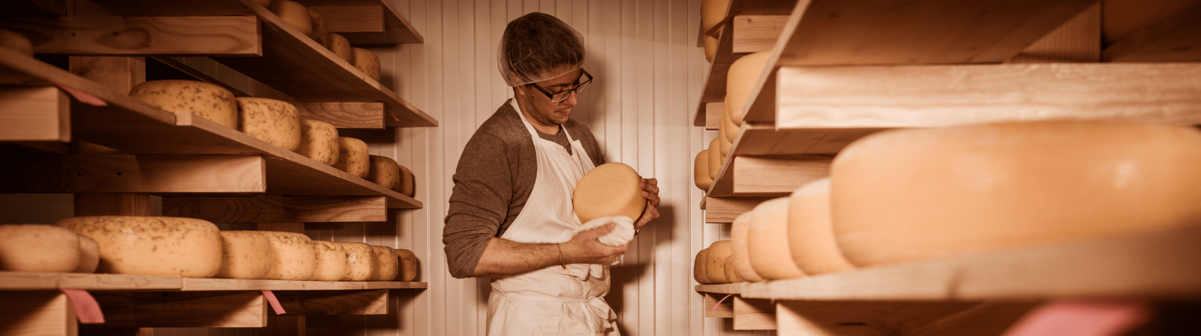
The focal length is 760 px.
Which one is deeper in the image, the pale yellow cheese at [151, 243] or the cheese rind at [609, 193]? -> the cheese rind
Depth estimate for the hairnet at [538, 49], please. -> about 2.0m
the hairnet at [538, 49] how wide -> about 0.2m
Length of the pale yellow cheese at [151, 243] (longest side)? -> about 0.3m
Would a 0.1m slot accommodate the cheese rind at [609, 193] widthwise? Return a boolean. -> false
